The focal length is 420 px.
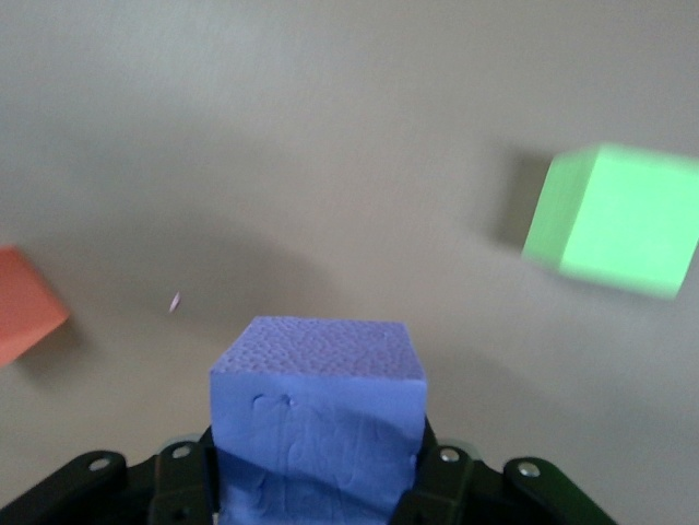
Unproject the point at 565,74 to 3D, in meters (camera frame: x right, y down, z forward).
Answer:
(0.123, -0.111, 0.243)

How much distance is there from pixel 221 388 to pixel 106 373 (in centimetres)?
23.8

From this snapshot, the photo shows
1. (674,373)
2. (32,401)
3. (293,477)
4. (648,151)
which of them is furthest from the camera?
(32,401)

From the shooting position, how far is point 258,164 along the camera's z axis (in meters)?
0.27

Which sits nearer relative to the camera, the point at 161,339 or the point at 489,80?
the point at 489,80

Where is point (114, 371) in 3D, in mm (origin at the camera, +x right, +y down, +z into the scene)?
(-169, 74, 297)

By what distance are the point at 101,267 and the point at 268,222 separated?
0.12m

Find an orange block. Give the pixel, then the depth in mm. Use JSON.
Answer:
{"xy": [23, 304], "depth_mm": 265}

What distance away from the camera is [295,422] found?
0.366 ft

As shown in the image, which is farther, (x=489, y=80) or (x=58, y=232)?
(x=58, y=232)

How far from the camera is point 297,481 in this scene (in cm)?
11.4

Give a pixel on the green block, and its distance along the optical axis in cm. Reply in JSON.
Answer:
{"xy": [614, 219], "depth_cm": 19.8}

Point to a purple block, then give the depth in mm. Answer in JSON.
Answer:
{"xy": [317, 421], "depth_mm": 111}

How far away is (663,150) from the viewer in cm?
24.6

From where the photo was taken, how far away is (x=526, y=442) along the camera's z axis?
0.924ft

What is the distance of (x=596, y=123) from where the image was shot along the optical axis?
246 mm

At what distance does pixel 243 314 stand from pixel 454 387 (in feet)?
0.49

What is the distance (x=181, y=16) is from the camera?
0.26 meters

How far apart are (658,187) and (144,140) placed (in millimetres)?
288

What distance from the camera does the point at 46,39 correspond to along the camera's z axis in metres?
0.26
